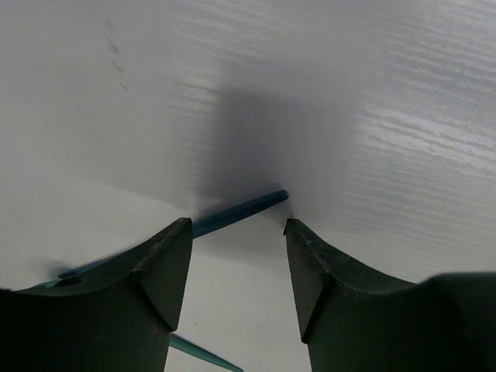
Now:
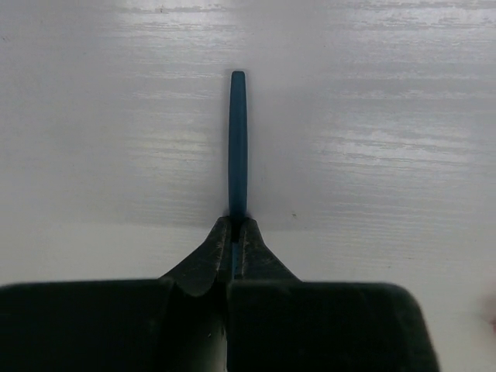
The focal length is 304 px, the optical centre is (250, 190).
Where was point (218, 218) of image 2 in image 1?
moved
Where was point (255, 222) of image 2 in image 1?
moved
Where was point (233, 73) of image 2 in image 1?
moved
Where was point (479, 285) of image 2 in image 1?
on the gripper
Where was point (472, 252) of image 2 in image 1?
out of view
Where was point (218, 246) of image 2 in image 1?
on the gripper
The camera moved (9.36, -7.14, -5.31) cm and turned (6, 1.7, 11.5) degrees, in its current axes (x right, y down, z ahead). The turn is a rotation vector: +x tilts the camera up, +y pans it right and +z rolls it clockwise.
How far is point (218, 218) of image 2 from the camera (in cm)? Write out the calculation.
Match in image 1: it moved, so can't triangulate
Estimated depth ~ 14.3 cm
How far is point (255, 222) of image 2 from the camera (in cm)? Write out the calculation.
Match in image 1: it moved, so can't triangulate
Estimated depth ~ 14.4 cm
